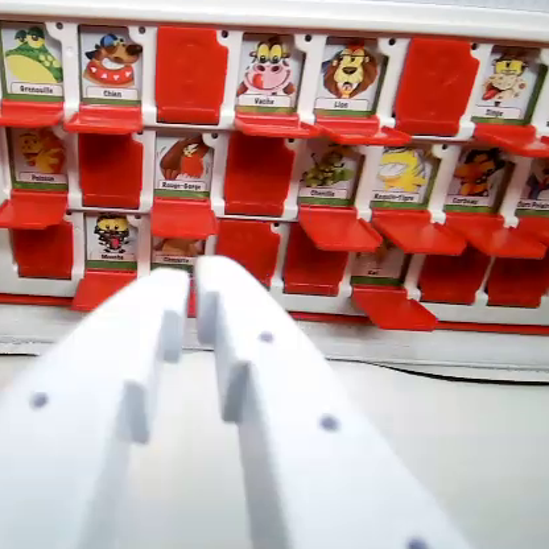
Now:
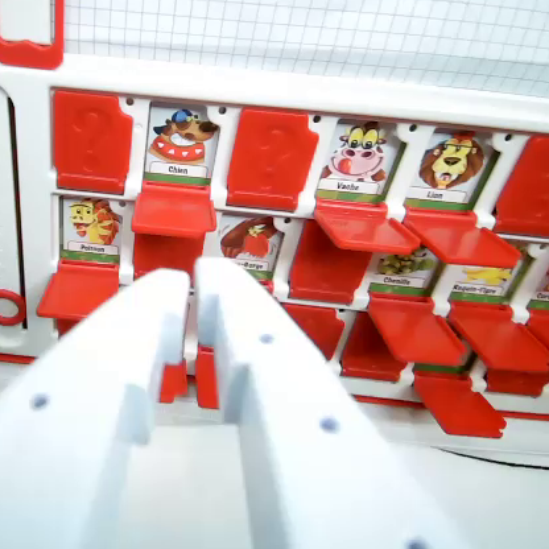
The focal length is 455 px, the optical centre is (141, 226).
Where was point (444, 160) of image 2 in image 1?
[342, 70]
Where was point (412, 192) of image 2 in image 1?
[320, 102]
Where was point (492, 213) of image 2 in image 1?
[392, 115]
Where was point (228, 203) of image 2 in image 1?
[158, 120]
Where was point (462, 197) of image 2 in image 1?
[365, 105]
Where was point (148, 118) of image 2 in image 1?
[78, 42]
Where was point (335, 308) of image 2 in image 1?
[270, 221]
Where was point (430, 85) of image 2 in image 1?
out of view
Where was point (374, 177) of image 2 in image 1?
[285, 90]
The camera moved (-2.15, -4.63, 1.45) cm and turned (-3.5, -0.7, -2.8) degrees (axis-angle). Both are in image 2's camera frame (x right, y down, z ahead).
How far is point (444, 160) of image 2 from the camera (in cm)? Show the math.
In image 1: (342, 70)
Lens distortion: small
With the camera's turn undone = (342, 70) rotated by (3.5, 0.7, 2.8) degrees = (362, 48)
Shift in y = 48 - 160 = -112 px
Pixels from centre = 48 - 226 = -178 px
Depth = (focal length * move down - pixels from centre * move ahead) / shift = (455 * (-4.63) - (-178) * 1.45) / (-112) = (-2106.65 - (-258.1)) / (-112) = -1848.55 / (-112) = 16.5 cm
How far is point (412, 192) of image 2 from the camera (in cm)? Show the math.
In image 1: (320, 102)
Lens distortion: small
With the camera's turn undone = (320, 102) rotated by (3.5, 0.7, 2.8) degrees = (336, 80)
Shift in y = 80 - 192 = -112 px
Pixels from centre = 80 - 226 = -146 px
Depth = (focal length * move down - pixels from centre * move ahead) / shift = (455 * (-4.63) - (-146) * 1.45) / (-112) = (-2106.65 - (-211.7)) / (-112) = -1894.95 / (-112) = 16.9 cm
